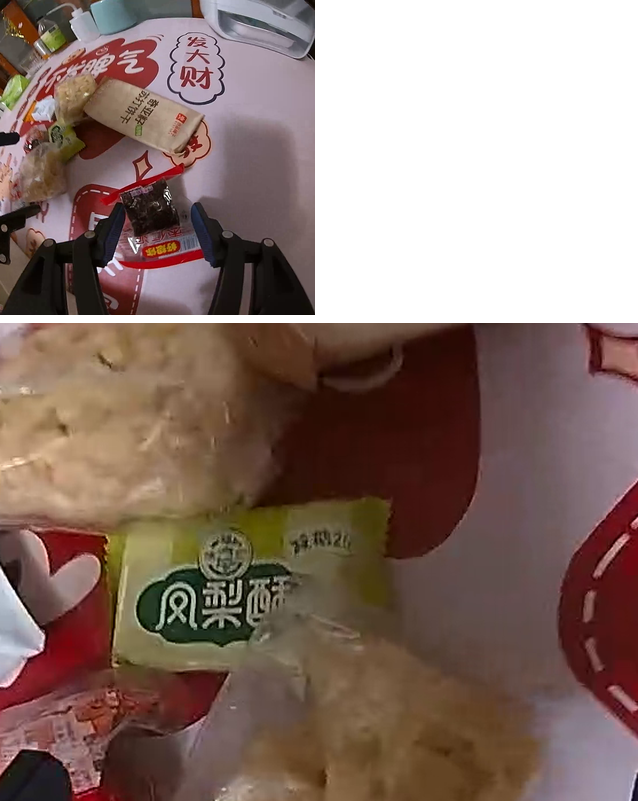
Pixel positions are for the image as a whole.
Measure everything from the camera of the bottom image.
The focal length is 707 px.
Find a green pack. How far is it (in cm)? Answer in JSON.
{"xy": [244, 585], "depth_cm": 16.1}
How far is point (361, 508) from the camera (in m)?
0.169
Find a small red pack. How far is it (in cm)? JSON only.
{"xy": [88, 775], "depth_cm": 14.2}
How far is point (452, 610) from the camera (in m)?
0.168
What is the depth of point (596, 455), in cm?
17.1
